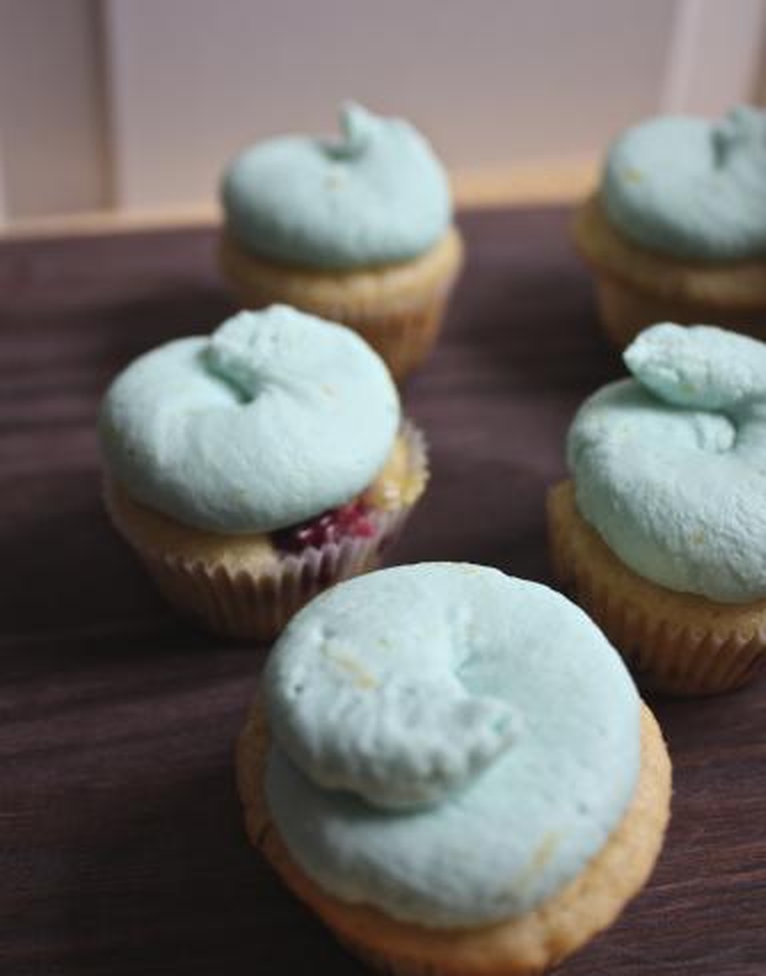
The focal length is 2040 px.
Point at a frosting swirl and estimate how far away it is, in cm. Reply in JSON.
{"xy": [449, 741], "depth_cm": 34.8}
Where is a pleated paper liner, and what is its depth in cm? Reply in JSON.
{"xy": [253, 579], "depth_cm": 42.1}
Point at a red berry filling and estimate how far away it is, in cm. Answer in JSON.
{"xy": [327, 529], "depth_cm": 42.6}
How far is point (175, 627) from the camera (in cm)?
44.5
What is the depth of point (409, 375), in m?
0.515
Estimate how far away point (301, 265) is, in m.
0.489
